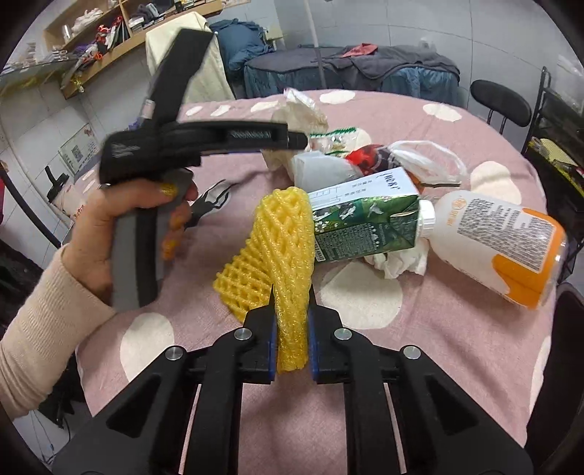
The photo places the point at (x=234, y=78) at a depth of 162.6 cm.
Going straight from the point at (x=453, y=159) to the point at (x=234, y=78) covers 213.5 cm.
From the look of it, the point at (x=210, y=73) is 108.9 cm from the camera.
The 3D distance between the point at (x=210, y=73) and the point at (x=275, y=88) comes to 44.4 cm.
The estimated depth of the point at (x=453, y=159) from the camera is 13.9 cm.
